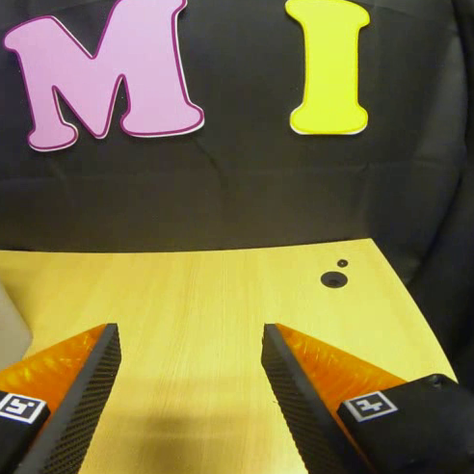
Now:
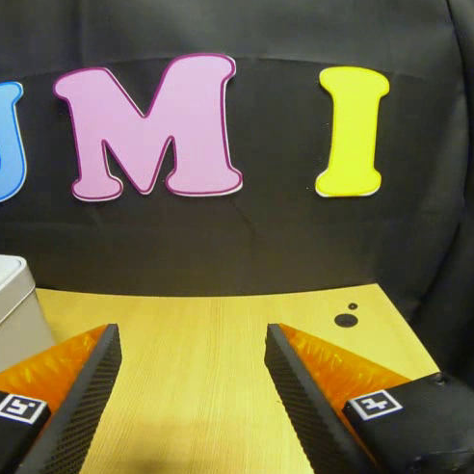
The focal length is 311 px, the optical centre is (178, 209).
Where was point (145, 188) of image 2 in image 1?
[100, 132]
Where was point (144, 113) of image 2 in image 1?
[92, 54]
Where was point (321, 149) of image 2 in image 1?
[293, 82]
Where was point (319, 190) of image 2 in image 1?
[294, 127]
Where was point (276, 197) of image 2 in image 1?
[246, 136]
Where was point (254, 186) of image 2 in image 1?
[219, 123]
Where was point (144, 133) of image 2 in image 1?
[94, 74]
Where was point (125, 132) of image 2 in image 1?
[75, 76]
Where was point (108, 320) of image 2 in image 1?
[75, 279]
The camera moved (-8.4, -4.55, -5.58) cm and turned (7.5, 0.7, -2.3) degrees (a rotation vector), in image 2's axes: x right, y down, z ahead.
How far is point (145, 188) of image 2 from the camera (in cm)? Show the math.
Same point in image 1: (100, 132)
Lens distortion: too large to triangulate
Depth ≈ 65.3 cm
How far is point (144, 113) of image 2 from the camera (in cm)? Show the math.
Same point in image 1: (92, 54)
Lens distortion: too large to triangulate
Depth ≈ 58.7 cm
